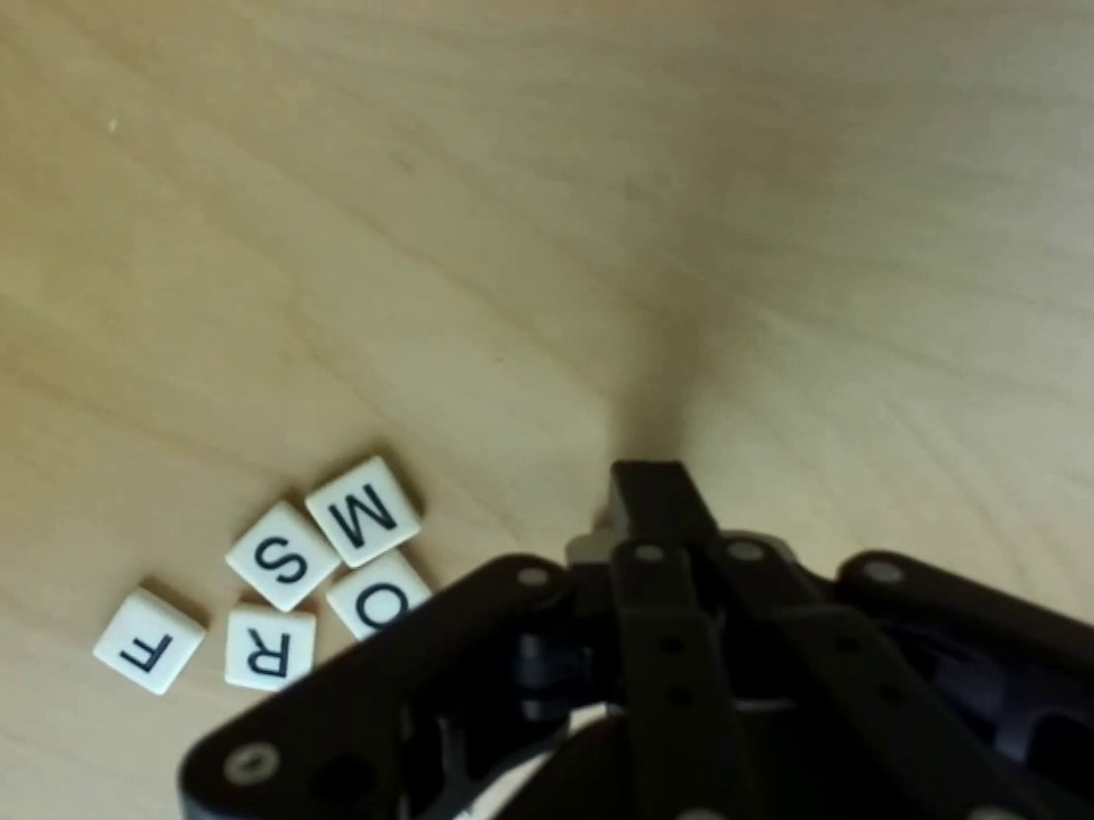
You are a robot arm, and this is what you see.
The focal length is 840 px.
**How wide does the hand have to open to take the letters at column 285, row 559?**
1.9cm

